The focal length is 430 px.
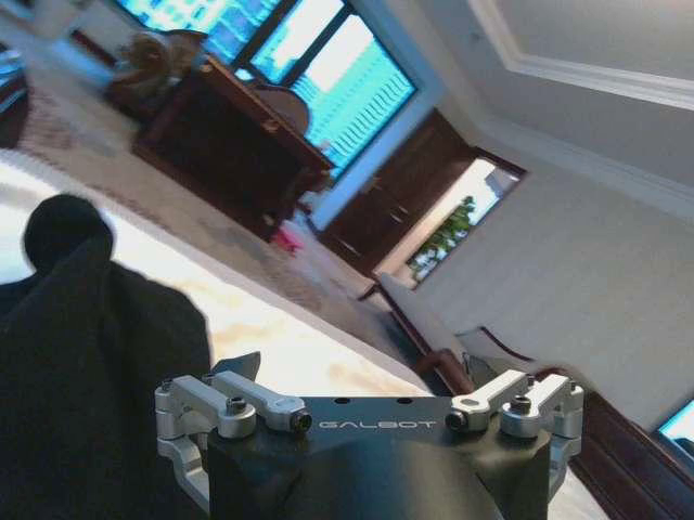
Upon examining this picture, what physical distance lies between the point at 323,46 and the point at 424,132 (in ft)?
4.62

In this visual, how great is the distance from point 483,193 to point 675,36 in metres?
2.73

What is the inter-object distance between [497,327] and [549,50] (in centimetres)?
231.9

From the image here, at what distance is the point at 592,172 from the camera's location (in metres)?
3.84

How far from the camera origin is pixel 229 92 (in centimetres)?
257.9

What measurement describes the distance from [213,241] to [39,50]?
1880 mm

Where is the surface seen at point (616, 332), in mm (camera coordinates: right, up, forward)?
(2016, -507, 3100)

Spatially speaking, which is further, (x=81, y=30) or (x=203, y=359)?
(x=81, y=30)

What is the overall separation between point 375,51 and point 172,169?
9.167 feet

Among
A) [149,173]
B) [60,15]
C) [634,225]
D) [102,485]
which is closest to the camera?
[102,485]

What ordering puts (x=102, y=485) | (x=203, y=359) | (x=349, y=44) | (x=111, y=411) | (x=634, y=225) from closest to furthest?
(x=102, y=485), (x=111, y=411), (x=203, y=359), (x=634, y=225), (x=349, y=44)

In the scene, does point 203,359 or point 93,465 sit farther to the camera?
point 203,359

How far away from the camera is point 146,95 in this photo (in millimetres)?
3051

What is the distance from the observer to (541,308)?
357.1 centimetres

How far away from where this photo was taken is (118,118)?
295.2 centimetres

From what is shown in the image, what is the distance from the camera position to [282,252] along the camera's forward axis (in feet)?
11.14

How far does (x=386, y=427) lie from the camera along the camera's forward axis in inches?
4.81

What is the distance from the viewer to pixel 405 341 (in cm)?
403.6

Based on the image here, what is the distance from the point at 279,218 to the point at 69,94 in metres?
1.58

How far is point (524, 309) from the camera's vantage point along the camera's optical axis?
367.0 cm

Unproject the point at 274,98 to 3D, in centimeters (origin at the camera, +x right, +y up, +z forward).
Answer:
(-61.9, 152.2, 389.2)

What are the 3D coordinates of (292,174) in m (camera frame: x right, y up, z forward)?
(-0.391, 0.691, 3.319)

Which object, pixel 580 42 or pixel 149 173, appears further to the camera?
pixel 580 42
